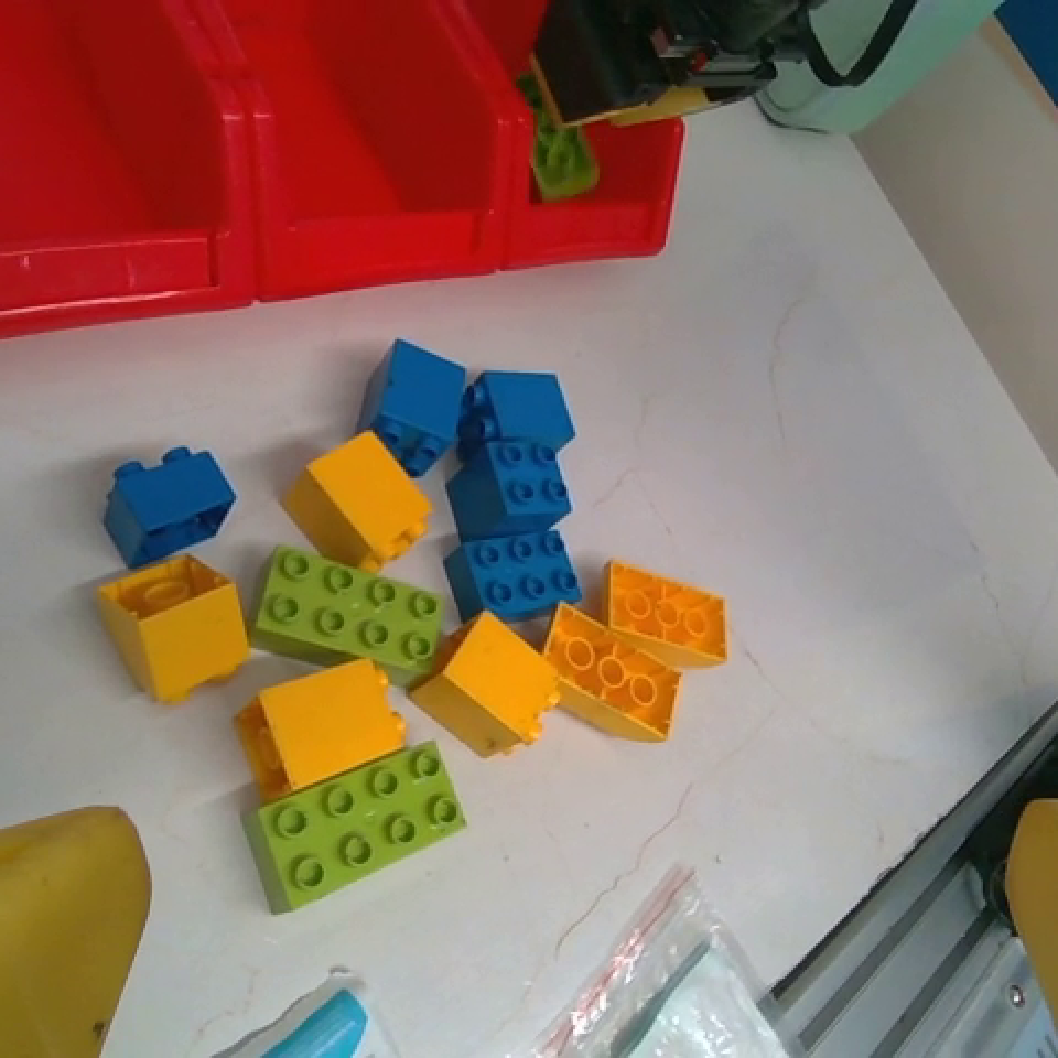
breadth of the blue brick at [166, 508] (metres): 0.039
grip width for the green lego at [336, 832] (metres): 0.030
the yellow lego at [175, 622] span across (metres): 0.038
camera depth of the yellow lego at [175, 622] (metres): 0.258
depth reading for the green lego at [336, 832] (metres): 0.265
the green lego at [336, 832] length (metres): 0.064
